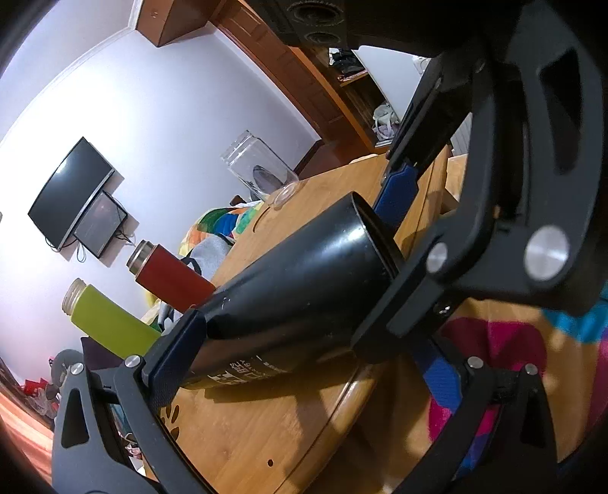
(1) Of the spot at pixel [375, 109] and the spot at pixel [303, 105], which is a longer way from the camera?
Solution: The spot at pixel [303, 105].
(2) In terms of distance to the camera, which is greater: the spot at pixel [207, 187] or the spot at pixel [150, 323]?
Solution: The spot at pixel [207, 187].
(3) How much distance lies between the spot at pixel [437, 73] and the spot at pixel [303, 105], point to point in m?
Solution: 2.50 metres.
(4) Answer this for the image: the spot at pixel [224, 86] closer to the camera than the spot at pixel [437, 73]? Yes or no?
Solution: No.
